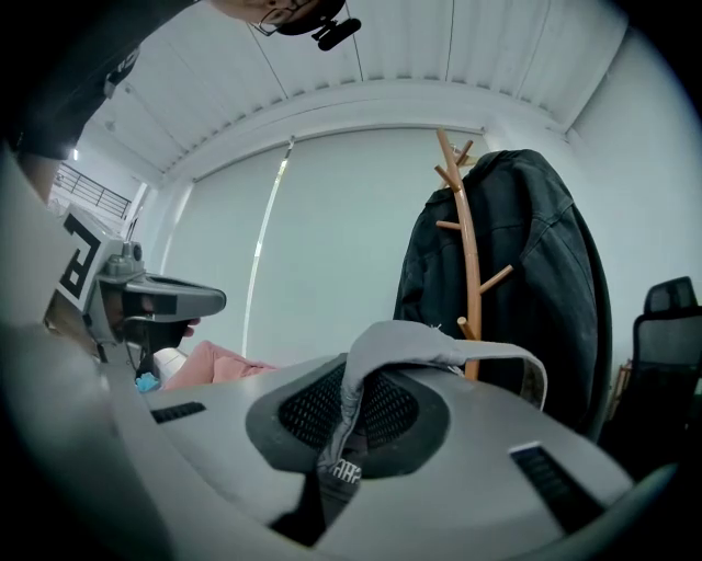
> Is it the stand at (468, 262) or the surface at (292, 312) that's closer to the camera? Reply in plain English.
Looks like the stand at (468, 262).
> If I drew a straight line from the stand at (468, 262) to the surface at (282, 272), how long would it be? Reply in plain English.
approx 40.8 in
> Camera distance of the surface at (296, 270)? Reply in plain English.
The depth is 41.2 in.
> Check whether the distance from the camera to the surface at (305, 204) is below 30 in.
Nope.
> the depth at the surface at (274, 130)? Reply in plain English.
It's about 51.8 in away.
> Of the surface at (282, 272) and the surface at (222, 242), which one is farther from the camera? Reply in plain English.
The farther one is the surface at (222, 242).
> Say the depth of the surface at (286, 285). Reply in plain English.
Estimated at 40.8 in.
